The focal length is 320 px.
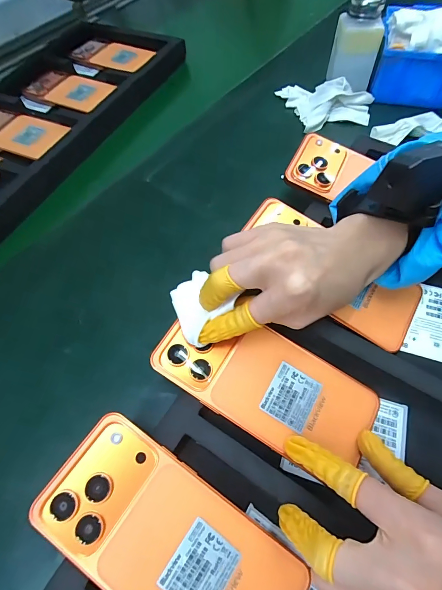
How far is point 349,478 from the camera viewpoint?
18.3 cm

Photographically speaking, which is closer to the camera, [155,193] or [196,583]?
[196,583]

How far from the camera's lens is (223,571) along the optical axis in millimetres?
192

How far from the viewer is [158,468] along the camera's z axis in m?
0.209

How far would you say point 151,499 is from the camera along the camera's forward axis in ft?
0.662

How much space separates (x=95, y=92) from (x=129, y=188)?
0.210 metres

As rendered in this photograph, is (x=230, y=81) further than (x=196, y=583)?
Yes

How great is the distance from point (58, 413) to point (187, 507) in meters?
0.135

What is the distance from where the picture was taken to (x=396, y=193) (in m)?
0.204

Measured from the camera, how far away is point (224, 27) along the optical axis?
0.814 m

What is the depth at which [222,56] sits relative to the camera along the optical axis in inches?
33.91

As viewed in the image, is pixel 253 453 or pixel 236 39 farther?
pixel 236 39

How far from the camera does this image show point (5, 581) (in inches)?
8.40

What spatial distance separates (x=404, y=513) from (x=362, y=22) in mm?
489

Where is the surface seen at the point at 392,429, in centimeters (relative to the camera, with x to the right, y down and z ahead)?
(12.8, 10.1, 24.0)

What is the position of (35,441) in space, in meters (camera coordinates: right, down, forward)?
(-0.149, 0.118, 0.257)

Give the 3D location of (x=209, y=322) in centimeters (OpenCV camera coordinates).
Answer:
(-0.9, 2.0, 23.0)

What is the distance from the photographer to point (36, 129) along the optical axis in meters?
0.447

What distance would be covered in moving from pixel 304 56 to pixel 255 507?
0.602 meters

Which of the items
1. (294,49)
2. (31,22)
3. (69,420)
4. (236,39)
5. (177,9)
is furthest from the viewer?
(236,39)

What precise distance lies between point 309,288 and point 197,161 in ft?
0.870

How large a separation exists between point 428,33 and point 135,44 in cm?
43.5

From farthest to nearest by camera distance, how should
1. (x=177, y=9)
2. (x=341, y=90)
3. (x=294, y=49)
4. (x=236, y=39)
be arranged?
1. (x=236, y=39)
2. (x=177, y=9)
3. (x=294, y=49)
4. (x=341, y=90)
